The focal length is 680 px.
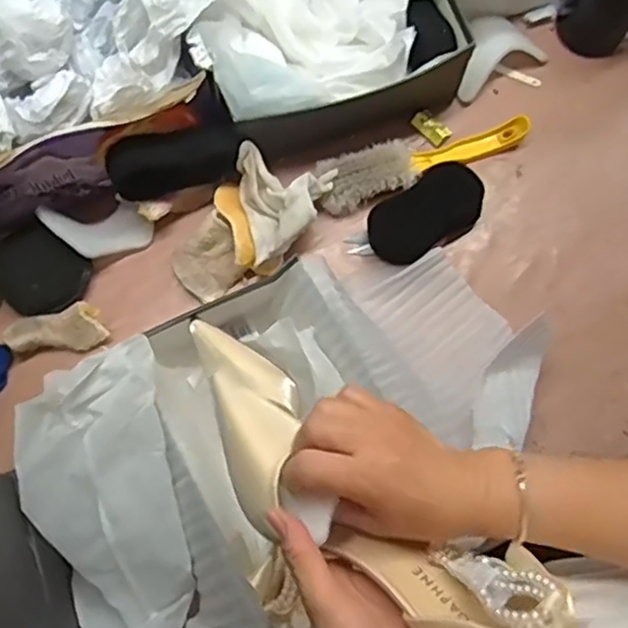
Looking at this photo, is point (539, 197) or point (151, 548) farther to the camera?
point (539, 197)

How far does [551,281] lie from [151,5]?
46.7 cm

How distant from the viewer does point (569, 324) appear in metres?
0.70

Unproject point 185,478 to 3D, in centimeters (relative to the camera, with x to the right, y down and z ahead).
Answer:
(-10.5, 13.4, 55.1)

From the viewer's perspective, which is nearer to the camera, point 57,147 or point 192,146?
point 57,147

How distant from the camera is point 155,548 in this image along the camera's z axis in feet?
1.76

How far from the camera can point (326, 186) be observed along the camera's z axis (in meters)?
0.70

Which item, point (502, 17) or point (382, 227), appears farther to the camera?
point (502, 17)

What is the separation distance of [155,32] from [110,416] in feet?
1.11

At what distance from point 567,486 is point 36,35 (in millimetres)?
544

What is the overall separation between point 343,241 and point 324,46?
196 millimetres

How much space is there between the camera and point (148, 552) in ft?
1.76

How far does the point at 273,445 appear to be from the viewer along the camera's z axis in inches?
17.87

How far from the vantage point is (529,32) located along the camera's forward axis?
0.79m

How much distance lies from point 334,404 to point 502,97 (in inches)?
19.89

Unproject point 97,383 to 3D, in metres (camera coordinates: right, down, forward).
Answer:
(-0.164, 0.053, 0.509)

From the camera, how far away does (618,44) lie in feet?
2.62

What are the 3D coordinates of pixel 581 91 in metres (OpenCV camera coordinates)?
(0.299, -0.249, 0.765)

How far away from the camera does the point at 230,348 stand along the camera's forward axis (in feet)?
1.95

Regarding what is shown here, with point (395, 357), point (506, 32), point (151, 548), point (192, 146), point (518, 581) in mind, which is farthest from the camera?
point (506, 32)

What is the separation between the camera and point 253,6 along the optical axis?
662 millimetres

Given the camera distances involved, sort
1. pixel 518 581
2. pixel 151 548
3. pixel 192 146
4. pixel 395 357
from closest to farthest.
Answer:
pixel 518 581 < pixel 151 548 < pixel 395 357 < pixel 192 146

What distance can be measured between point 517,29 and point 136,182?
470 mm
